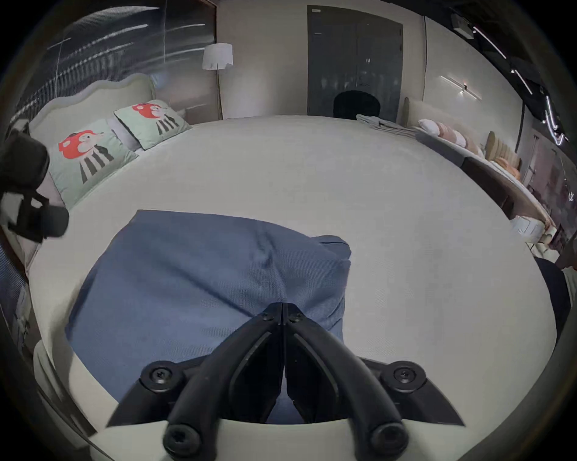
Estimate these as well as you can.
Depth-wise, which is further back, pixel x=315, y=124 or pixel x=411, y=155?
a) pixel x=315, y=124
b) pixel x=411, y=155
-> a)
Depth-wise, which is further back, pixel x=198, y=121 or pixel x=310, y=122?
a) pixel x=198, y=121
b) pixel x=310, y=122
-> a)
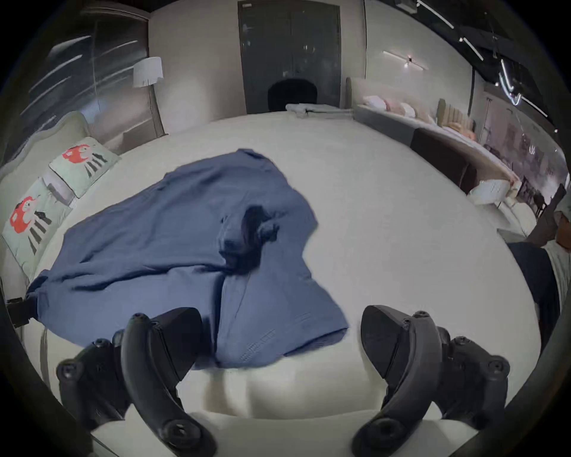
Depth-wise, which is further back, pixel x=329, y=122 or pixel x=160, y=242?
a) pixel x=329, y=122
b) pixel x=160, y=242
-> a)
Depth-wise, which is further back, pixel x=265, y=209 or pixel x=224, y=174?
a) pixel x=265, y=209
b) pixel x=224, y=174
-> b)
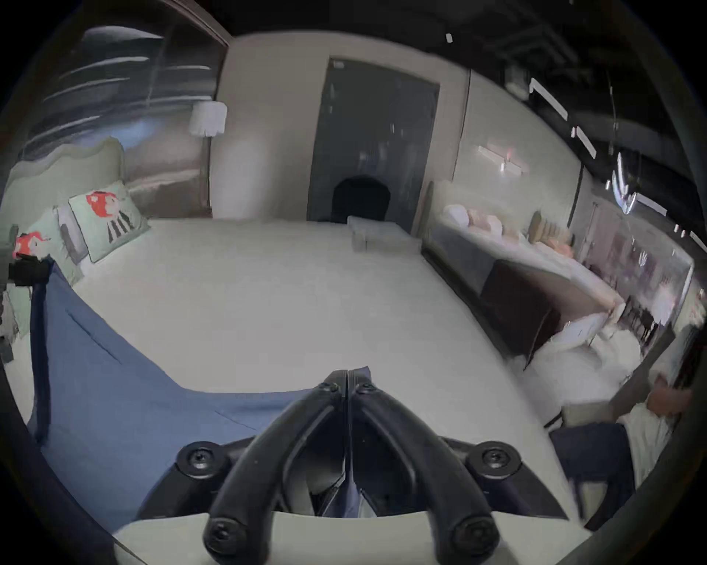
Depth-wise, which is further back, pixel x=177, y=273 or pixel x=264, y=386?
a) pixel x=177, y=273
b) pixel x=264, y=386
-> a)
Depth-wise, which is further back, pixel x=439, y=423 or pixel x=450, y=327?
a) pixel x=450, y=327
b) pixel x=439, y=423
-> a)
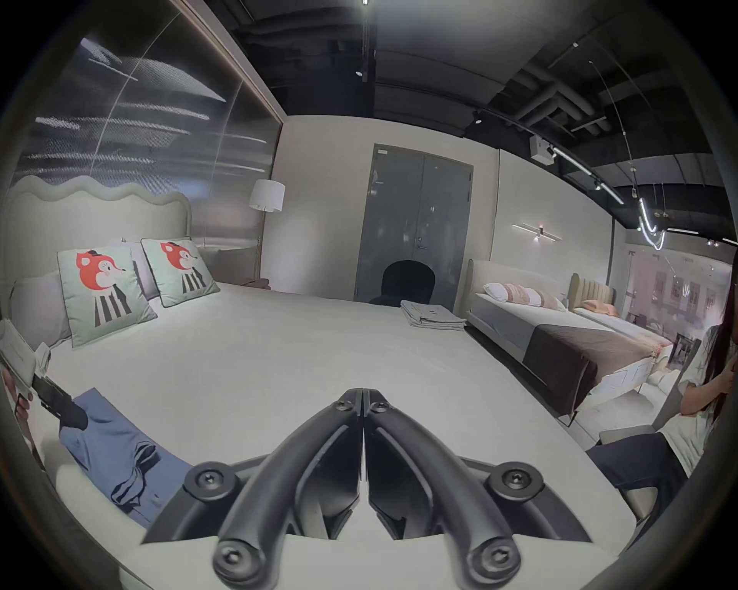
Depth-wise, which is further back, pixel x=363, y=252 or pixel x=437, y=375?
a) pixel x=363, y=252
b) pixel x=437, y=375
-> a)
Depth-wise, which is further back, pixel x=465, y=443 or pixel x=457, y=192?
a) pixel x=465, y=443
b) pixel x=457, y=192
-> b)
